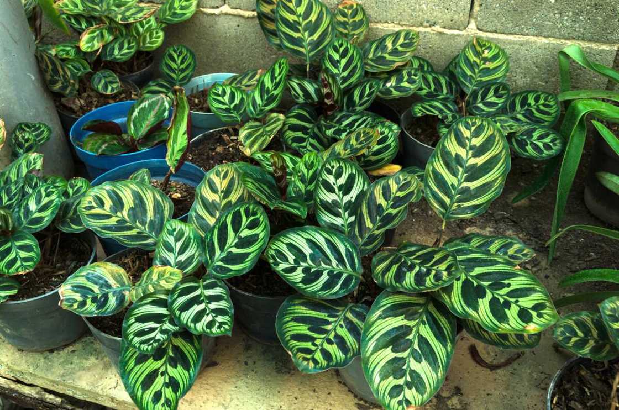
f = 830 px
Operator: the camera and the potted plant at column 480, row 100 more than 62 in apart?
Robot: no
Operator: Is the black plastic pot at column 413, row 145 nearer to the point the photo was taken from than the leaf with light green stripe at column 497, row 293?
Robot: no
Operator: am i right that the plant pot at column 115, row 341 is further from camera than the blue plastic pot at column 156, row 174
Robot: no
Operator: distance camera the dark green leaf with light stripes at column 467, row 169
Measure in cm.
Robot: Maybe 89.9 cm.
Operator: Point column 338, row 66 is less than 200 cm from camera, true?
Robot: yes
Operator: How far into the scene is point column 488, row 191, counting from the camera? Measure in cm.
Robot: Approximately 89.7 cm.
